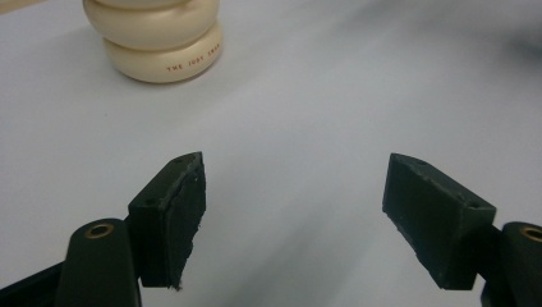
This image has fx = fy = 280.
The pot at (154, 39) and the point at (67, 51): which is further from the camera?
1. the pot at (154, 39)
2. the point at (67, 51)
2
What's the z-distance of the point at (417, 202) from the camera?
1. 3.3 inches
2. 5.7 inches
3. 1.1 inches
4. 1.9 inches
1
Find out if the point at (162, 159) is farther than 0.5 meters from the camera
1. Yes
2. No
2
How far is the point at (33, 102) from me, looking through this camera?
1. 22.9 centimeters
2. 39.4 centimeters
1
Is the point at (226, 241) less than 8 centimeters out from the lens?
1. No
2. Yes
1
